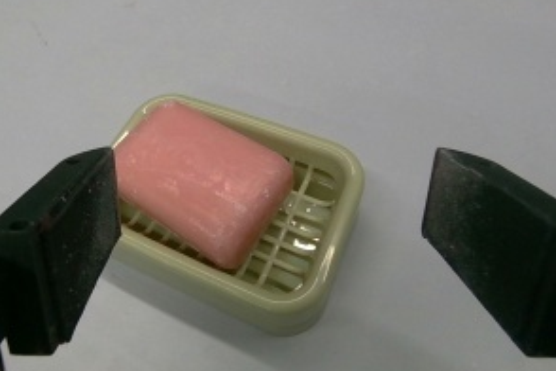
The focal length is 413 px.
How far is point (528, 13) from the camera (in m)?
0.28
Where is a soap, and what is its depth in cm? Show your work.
Pixel: (203, 180)
Endpoints: (126, 130), (267, 223)
Size in pixels = √((267 - 126)² + (223 - 130)²) = 169 px
True size ≈ 7.9 cm
Distance = focal length · true size / size in pixels = 413 · 7.9 / 169 = 19.3 cm
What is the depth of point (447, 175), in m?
0.09
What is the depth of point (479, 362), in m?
0.17
